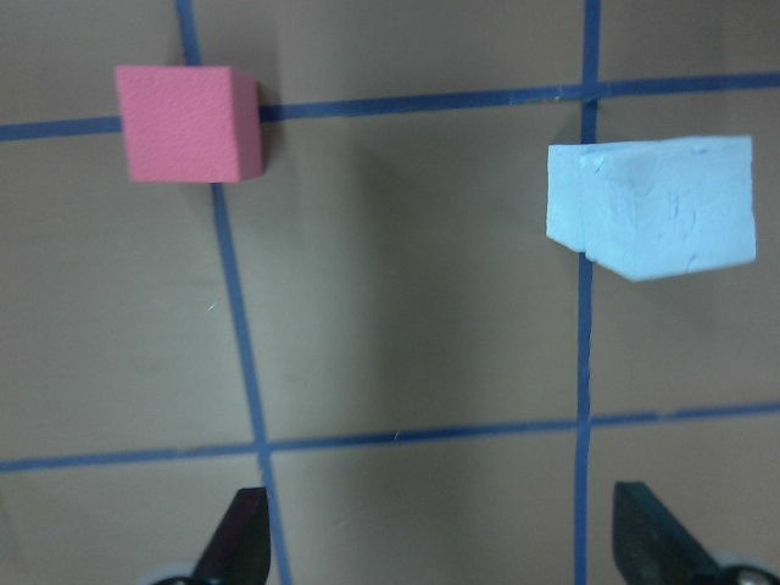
[request] Up or down, in the image from the gripper's camera, to point the fingers at the pink block at column 190, row 118?
(1) down
(2) up
[reply] (2) up
[request] Depth estimate for the pink block at column 190, row 118, please.
(1) 11.7 inches
(2) 7.6 inches
[reply] (1) 11.7 inches
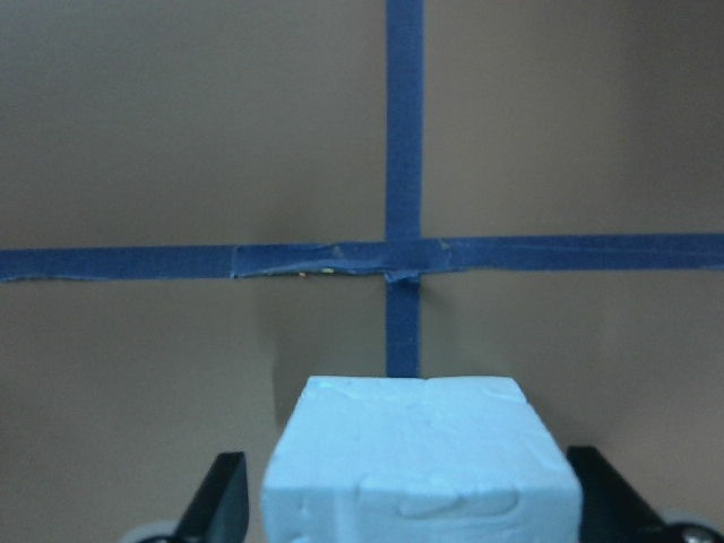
[request] Up or down, in the image from the gripper's camera, to point the fingers at the block at column 448, row 458?
(1) up
(2) down
[reply] (1) up
[request] Depth estimate for the block at column 448, row 458, please.
(1) 7.8 inches
(2) 4.2 inches
(3) 14.3 inches
(4) 2.3 inches
[reply] (2) 4.2 inches
